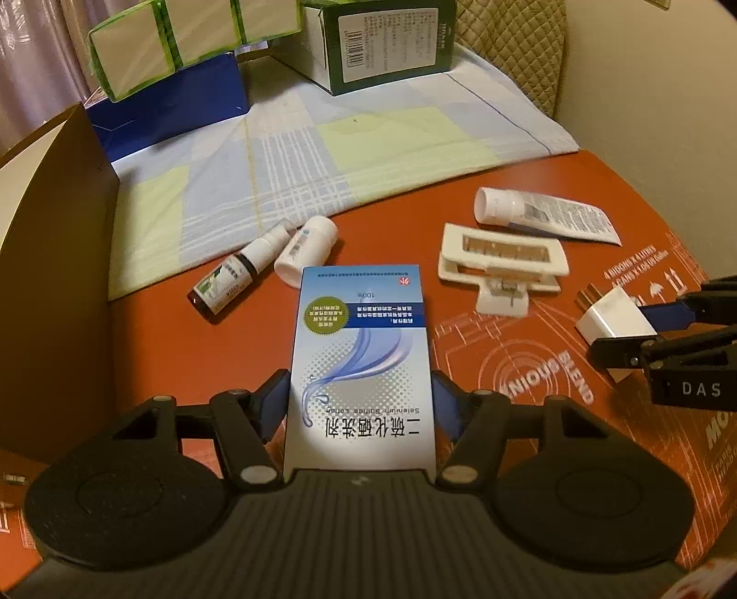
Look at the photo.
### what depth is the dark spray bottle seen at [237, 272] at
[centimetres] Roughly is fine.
The depth is 22 centimetres.

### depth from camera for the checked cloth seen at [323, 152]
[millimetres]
Roughly 311 millimetres.

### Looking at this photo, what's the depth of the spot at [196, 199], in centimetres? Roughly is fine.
About 28 centimetres from the camera.

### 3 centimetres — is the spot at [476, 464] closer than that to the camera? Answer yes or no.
no

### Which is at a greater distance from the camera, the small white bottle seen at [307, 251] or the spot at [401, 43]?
the spot at [401, 43]

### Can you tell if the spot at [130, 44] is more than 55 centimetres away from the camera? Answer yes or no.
no

